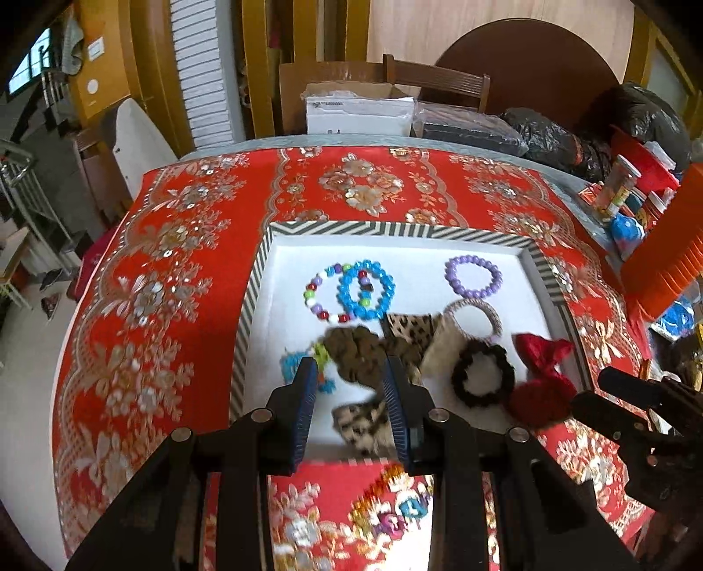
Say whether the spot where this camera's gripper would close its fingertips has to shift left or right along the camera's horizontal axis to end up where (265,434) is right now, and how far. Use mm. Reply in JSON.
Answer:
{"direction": "left", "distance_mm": 27}

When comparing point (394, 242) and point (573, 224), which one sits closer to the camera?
point (394, 242)

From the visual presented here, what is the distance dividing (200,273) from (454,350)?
0.920ft

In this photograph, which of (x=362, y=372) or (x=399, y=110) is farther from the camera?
(x=399, y=110)

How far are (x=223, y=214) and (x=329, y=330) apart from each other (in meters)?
0.24

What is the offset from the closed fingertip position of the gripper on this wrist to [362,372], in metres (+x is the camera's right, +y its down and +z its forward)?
(0.008, 0.025, 0.074)

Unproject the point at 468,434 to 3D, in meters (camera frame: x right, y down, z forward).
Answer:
(0.034, 0.040, 0.066)

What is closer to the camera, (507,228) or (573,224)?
(507,228)

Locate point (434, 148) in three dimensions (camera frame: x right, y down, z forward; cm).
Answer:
(17.5, -31.1, 49.4)

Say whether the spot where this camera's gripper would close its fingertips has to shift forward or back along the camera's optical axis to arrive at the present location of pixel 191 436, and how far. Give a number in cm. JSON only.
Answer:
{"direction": "back", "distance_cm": 6.5}

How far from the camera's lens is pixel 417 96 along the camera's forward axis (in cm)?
86.1

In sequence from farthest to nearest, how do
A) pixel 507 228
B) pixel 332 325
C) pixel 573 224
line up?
pixel 573 224, pixel 507 228, pixel 332 325

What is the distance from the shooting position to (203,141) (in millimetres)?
848

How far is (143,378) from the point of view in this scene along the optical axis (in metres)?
0.20

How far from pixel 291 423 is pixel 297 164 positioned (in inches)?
17.24

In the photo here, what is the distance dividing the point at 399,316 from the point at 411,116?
20.72 inches

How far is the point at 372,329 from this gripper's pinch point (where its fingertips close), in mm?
114

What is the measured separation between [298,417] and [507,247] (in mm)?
323

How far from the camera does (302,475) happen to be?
0.565 feet

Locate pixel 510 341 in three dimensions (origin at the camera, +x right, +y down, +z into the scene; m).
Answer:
(0.164, 0.047, 0.243)

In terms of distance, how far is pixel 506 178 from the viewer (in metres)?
0.45

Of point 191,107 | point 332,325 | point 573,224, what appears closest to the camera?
point 332,325

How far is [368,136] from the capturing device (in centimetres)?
50.9

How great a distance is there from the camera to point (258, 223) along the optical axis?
0.33m

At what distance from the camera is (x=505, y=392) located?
20.2 centimetres

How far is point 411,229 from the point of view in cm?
28.4

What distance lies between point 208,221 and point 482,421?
40.0 centimetres
